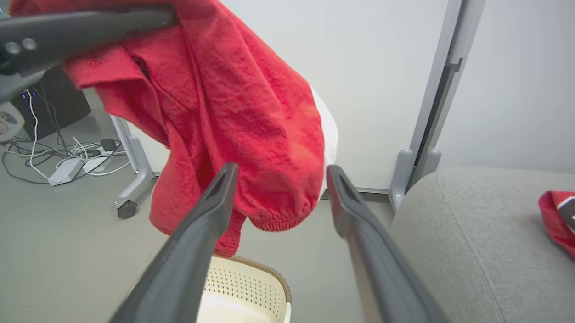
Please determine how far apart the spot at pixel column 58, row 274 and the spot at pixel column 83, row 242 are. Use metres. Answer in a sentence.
distance from the spot at pixel column 58, row 274 to the spot at pixel column 83, row 242 is roughly 0.117 m

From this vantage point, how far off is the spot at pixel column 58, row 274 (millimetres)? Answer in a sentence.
From the viewpoint of this photo, the spot at pixel column 58, row 274 is 605 mm away.

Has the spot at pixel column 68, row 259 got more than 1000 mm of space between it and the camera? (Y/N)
N

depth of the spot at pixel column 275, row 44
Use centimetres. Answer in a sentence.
The camera is separated from the spot at pixel column 275, row 44 by 57.8 cm.

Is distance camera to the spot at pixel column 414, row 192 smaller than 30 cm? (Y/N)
N

